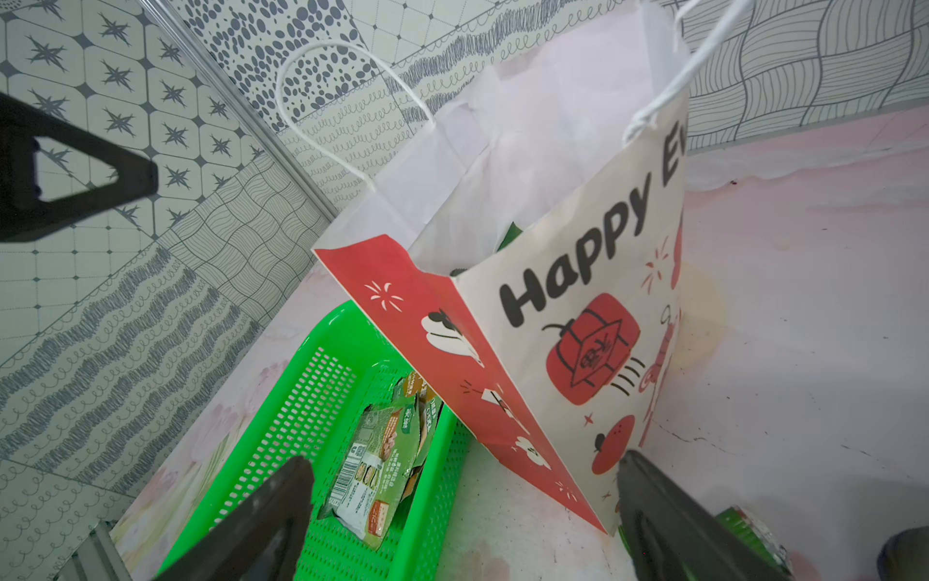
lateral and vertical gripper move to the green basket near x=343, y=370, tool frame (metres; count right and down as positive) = [-0.168, +0.220]
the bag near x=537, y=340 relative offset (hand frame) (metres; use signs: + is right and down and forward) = [+0.027, -0.017, +0.036]
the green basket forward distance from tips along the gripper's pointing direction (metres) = 0.298
